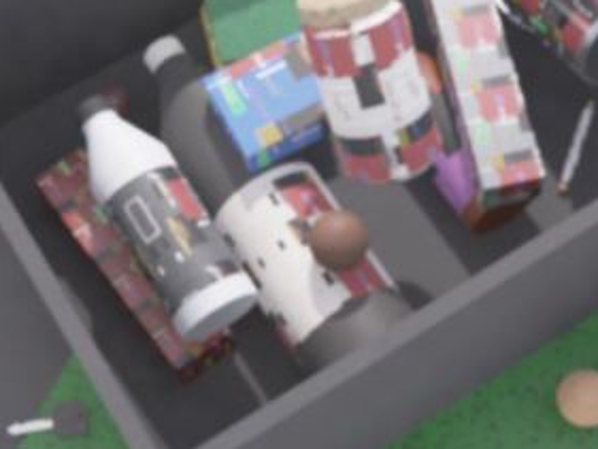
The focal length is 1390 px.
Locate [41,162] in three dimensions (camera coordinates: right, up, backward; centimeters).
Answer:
(-20.5, 4.9, -111.0)

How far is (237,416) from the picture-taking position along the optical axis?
101.9 cm

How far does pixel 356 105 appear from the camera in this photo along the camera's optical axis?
3.014ft

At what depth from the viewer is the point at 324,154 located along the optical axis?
1.10 m

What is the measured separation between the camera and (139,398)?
3.373ft

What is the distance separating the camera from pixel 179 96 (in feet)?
3.41

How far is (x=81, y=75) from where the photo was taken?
1.13 m

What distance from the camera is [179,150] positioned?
1.03 m

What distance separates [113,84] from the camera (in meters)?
1.13

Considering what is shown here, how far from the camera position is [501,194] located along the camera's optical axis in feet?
3.24
